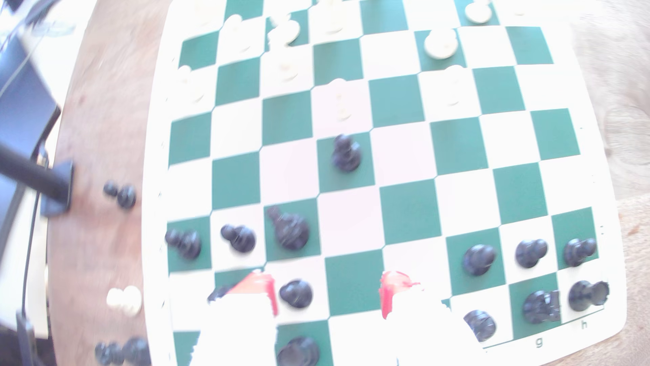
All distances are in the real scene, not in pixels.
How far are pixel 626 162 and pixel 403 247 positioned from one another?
18.5 cm

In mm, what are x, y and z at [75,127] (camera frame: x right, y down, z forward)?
(-229, -55, 285)

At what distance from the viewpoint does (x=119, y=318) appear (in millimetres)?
252

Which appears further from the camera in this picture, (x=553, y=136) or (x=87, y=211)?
(x=87, y=211)

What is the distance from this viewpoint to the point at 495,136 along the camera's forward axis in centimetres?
25.1

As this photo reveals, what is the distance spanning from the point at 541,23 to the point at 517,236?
0.166 meters

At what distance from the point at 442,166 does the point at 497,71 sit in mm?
81

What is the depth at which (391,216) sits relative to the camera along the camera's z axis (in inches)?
9.77

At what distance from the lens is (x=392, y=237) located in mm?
246

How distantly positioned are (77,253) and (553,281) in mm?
348

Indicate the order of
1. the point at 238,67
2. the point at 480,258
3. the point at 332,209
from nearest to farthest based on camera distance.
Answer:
the point at 480,258, the point at 332,209, the point at 238,67

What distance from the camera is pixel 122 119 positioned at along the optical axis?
0.916 feet

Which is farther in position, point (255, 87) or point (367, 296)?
point (255, 87)

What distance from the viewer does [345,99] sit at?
26.3 cm

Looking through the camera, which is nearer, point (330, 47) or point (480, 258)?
point (480, 258)

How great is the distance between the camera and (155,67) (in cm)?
28.3

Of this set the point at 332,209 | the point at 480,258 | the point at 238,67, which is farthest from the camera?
the point at 238,67

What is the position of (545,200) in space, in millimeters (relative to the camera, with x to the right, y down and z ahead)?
(131, 5, 241)

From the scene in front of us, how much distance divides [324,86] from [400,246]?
0.372 feet

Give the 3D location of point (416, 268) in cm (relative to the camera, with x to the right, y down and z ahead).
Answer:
(4.4, 4.5, 24.1)

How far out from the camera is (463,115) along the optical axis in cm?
25.5

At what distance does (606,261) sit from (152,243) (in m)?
0.314

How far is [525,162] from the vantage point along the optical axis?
0.247 m
